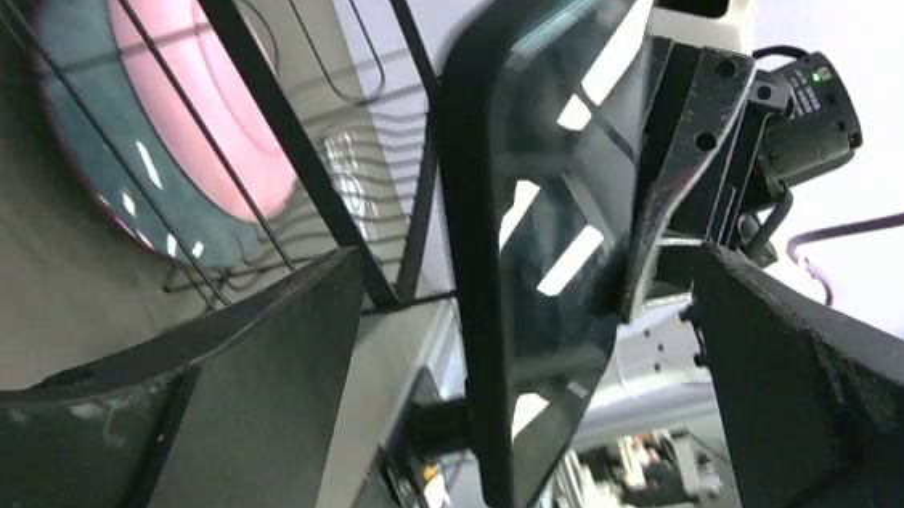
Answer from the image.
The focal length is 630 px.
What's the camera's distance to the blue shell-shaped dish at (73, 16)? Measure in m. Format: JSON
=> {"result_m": 0.324}
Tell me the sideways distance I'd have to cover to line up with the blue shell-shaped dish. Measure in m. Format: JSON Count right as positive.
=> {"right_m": -0.238}
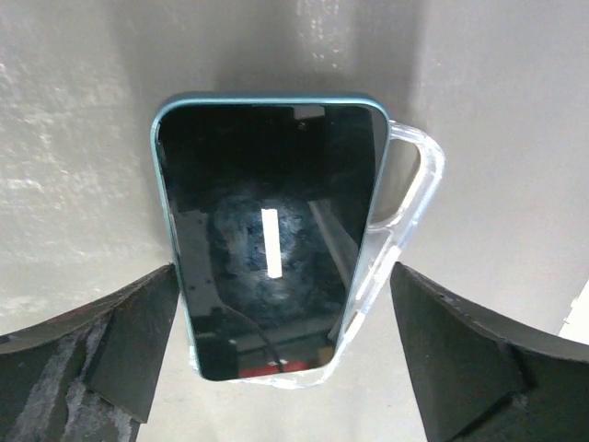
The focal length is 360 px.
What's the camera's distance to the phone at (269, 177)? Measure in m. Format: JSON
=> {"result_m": 0.115}
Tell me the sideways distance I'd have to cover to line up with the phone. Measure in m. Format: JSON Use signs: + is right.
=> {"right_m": -0.004}
